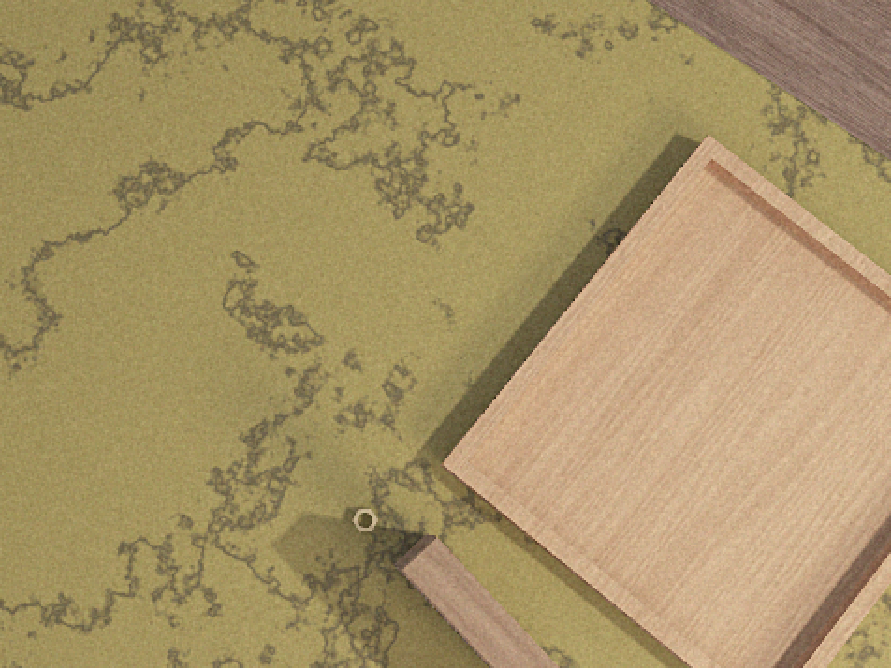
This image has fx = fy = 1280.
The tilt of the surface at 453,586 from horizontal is 0°.
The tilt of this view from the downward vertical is 10°.
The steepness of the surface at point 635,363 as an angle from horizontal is 0°.
